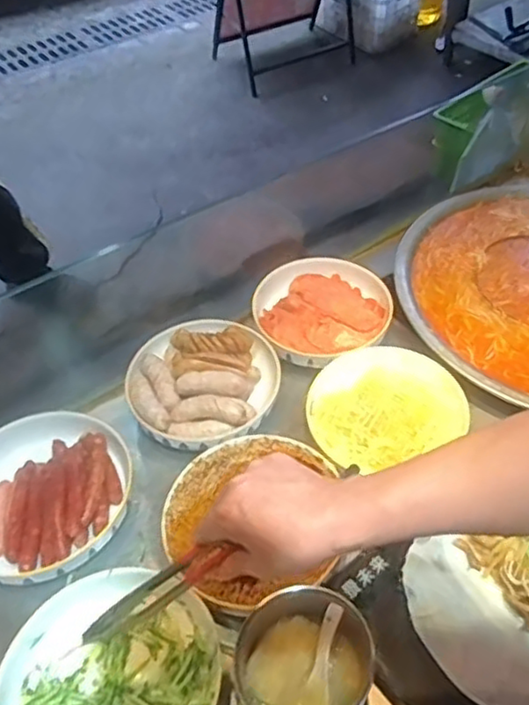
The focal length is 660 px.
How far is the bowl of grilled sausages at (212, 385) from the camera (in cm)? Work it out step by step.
Edge pixels: (125, 382), (281, 382)
Actual size ≈ 23.3 cm
Apparent size = 281 - 125 = 156 px
Distance = focal length * actual size / apparent size = 660 * 23.3 / 156 = 98.6 cm
